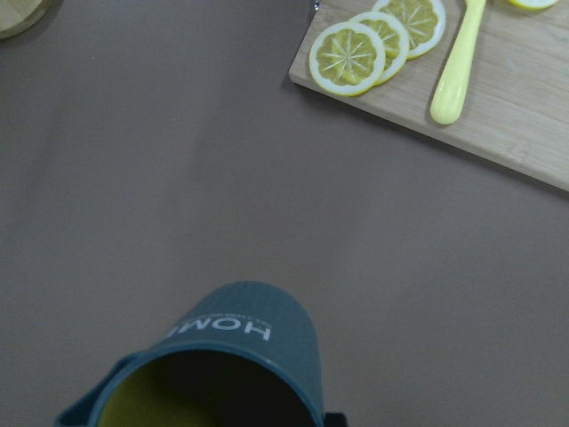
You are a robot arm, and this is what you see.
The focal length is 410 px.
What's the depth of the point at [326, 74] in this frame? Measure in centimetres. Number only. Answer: 32.1
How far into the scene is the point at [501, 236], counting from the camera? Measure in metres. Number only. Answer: 0.312
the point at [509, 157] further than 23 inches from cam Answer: no
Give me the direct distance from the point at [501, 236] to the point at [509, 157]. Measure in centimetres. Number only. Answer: 6.0
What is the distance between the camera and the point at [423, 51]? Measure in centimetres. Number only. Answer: 31.3
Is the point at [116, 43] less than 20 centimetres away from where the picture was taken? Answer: no
